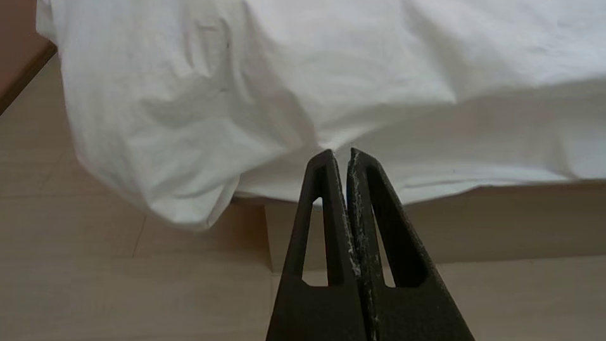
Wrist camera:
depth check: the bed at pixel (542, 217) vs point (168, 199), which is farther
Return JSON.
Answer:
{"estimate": "bed at pixel (542, 217)"}
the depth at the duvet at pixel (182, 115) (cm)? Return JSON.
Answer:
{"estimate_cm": 48.4}
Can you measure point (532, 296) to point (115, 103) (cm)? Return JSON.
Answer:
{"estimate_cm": 82.9}
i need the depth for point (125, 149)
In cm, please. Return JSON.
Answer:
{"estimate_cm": 48.4}
